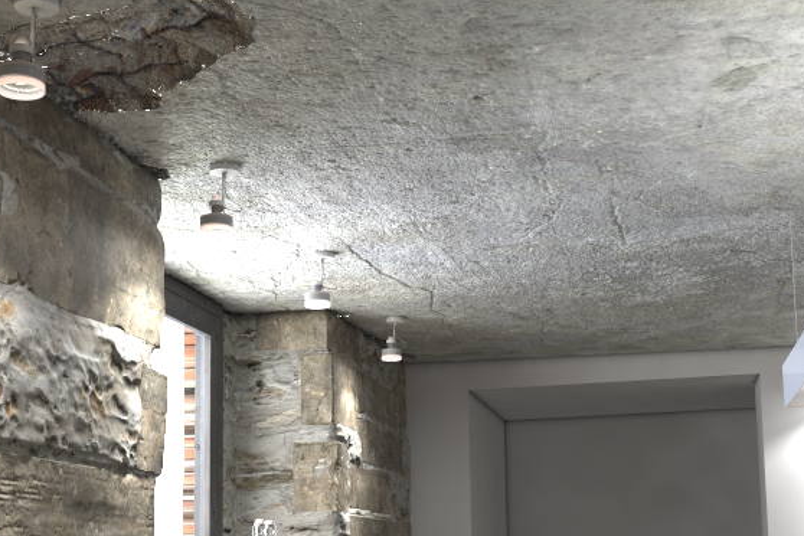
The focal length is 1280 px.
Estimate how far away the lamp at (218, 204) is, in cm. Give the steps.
Edges: (226, 159), (215, 234)
Real size ≈ 17.4 cm
Size in pixels = √((226 - 215)² + (234 - 159)²) = 76 px
Distance from the camera = focal length × real size / size in pixels = 1280 × 17.4 / 76 = 293.1 cm
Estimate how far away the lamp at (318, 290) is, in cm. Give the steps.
Edges: (325, 249), (316, 310)
Real size ≈ 17.9 cm
Size in pixels = √((325 - 316)² + (310 - 249)²) = 62 px
Distance from the camera = focal length × real size / size in pixels = 1280 × 17.9 / 62 = 369.5 cm
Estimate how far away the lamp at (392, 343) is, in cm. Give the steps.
Edges: (393, 316), (391, 362)
Real size ≈ 17.5 cm
Size in pixels = √((393 - 391)² + (362 - 316)²) = 46 px
Distance from the camera = focal length × real size / size in pixels = 1280 × 17.5 / 46 = 487.0 cm
